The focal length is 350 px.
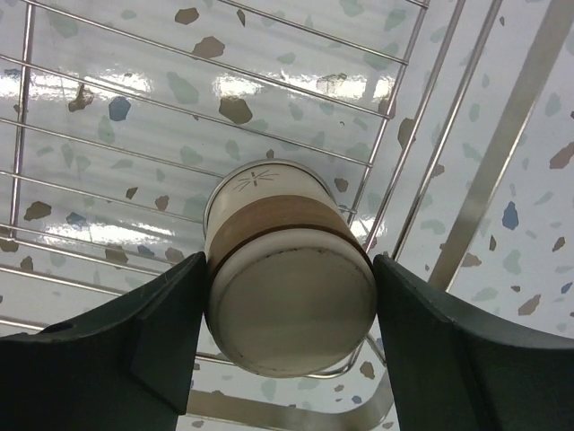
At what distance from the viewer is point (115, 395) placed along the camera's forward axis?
7.4 cm

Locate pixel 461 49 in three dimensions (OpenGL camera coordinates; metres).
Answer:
(0.105, 0.108, -0.220)

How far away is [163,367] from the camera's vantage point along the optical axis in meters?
0.100

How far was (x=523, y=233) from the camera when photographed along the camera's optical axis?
0.263 meters

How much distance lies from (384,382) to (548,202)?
0.196 meters

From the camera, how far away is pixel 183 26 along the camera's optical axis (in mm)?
204

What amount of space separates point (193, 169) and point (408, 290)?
0.169 metres

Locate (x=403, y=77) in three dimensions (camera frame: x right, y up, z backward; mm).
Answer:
(69, 91, -222)

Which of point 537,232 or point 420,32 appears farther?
point 537,232

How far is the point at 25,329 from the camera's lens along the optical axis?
10.02 inches

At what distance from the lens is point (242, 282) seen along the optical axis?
11.8 centimetres

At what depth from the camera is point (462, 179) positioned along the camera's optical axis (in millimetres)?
246

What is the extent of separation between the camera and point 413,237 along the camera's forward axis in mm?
256

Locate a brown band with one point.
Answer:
(282, 224)

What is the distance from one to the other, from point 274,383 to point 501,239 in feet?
0.690

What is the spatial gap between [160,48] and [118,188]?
9.1 centimetres

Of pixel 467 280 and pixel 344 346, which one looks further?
pixel 467 280

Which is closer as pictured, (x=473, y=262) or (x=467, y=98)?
(x=467, y=98)
